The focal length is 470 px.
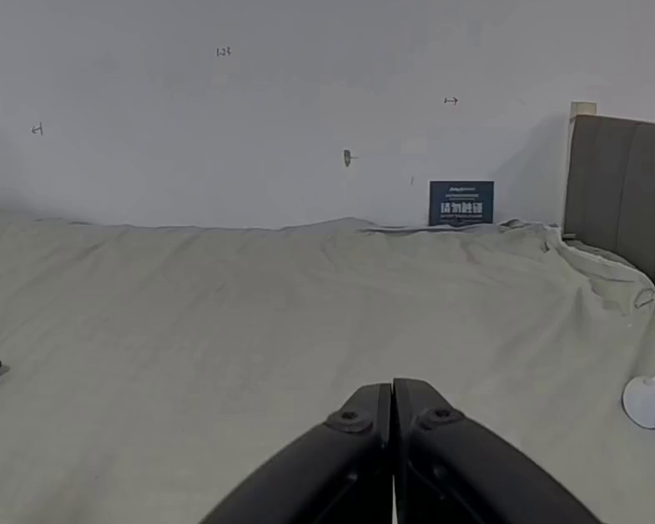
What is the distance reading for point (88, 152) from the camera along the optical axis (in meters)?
1.289

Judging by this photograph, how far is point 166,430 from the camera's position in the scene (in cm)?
48.6

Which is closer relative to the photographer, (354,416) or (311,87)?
(354,416)

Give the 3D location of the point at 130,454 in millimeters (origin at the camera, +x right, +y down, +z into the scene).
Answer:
(-206, 202, 450)

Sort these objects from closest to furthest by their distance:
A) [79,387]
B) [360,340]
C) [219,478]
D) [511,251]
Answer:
[219,478] → [79,387] → [360,340] → [511,251]

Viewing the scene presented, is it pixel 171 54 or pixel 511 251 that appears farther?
pixel 171 54

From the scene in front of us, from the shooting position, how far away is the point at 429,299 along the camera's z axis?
76.0 cm

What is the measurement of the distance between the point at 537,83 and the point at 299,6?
66.3 cm

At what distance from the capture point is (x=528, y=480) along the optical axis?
0.223ft

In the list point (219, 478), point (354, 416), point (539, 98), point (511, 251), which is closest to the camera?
point (354, 416)

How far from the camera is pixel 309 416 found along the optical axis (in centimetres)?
51.1

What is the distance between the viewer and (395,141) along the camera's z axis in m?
1.191

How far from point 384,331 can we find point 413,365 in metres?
0.097

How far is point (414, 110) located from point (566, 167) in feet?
1.398

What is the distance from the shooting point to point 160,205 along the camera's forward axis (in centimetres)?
131.3

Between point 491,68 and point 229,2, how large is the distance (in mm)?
717

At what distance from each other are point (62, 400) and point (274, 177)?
2.813 feet

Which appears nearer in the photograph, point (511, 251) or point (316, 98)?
point (511, 251)

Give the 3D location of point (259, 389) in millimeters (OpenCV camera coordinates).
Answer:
(-83, 153, 560)

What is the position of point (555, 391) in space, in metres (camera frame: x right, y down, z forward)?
(0.256, 0.159, 0.498)

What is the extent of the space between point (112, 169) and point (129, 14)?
0.444 meters

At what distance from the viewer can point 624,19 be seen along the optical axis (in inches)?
39.32

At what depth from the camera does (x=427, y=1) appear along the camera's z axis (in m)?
1.060
